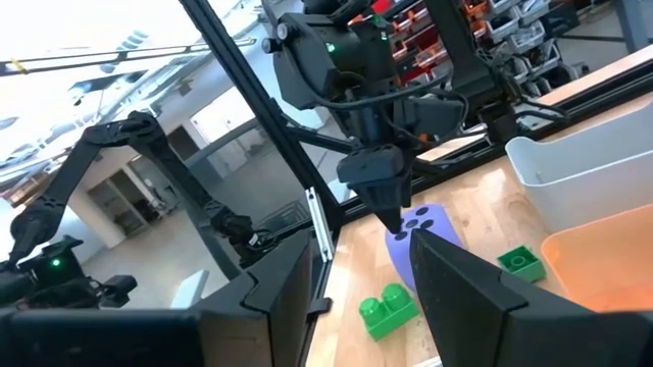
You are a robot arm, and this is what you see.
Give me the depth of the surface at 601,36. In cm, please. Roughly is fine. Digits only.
300

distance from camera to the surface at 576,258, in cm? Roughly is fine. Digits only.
29

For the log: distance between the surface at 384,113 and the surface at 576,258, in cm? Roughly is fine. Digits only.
22

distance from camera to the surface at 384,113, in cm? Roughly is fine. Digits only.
32

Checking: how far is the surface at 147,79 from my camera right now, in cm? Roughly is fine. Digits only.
428

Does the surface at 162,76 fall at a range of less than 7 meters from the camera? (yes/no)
Yes.

